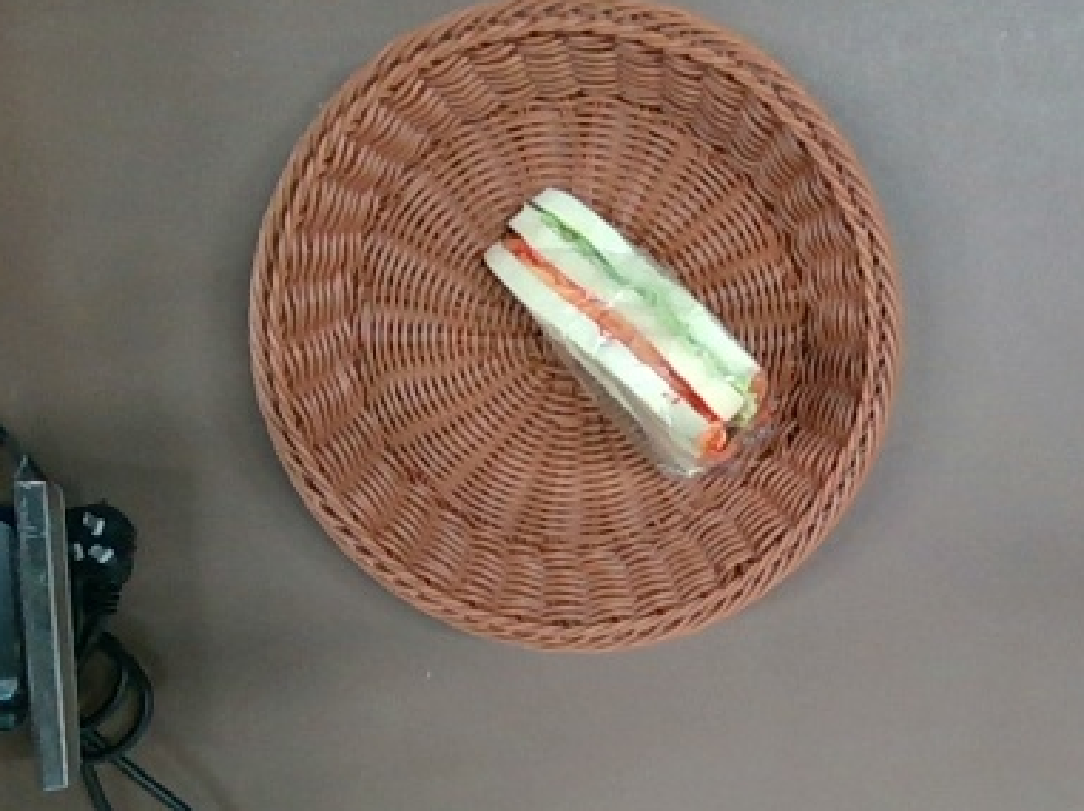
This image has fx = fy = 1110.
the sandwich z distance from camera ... 18.0 in
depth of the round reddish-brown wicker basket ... 21.8 in
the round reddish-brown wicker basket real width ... 11.5 in
